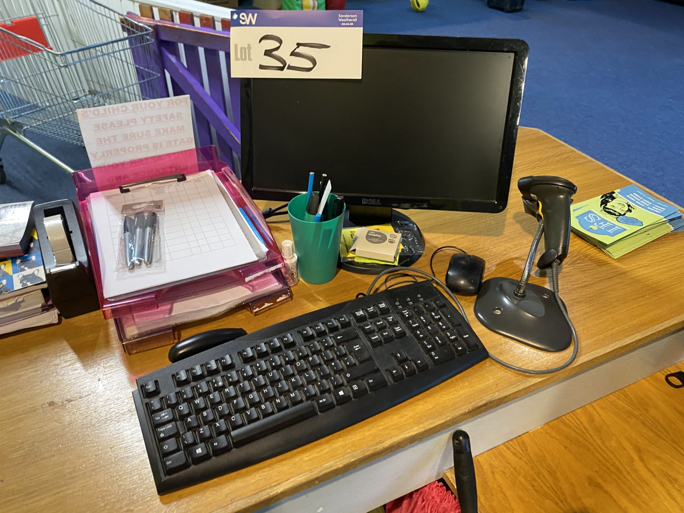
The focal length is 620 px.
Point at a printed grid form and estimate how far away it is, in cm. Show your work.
Pixel: (180, 217)
Endpoints: (109, 200), (229, 231)
Size in pixels = √((229 − 109)² + (231 − 200)²) = 124 px
Physical size ≈ 19.2 cm
Distance = focal length × physical size / size in pixels = 620 × 19.2 / 124 = 96.0 cm
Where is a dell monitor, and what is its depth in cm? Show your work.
Pixel: (393, 128)
Endpoints: (243, 151), (518, 110)
Size in pixels = √((518 − 243)² + (151 − 110)²) = 278 px
Physical size ≈ 43.1 cm
Distance = focal length × physical size / size in pixels = 620 × 43.1 / 278 = 96.1 cm
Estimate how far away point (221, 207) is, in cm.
99.2
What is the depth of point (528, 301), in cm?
91.1
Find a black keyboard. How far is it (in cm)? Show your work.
Pixel: (299, 383)
Endpoints: (144, 438), (464, 320)
Size in pixels = √((464 − 144)² + (438 − 320)²) = 341 px
Physical size ≈ 43.0 cm
Distance = focal length × physical size / size in pixels = 620 × 43.0 / 341 = 78.2 cm
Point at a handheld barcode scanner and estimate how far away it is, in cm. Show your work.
Pixel: (524, 297)
Endpoints: (520, 341), (554, 176)
Size in pixels = √((554 − 520)² + (341 − 176)²) = 168 px
Physical size ≈ 24.0 cm
Distance = focal length × physical size / size in pixels = 620 × 24.0 / 168 = 88.6 cm
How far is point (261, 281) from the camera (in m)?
0.922
